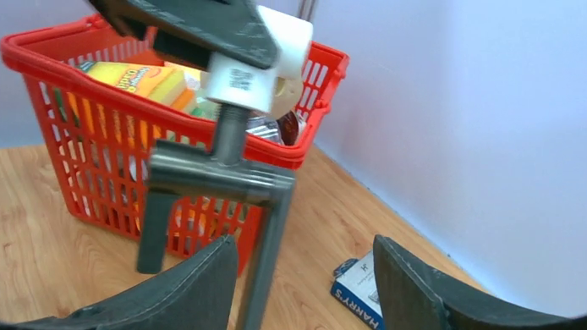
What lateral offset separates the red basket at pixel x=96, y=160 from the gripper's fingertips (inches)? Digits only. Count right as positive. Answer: -9.5
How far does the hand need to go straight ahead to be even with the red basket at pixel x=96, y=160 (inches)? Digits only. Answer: 8.7
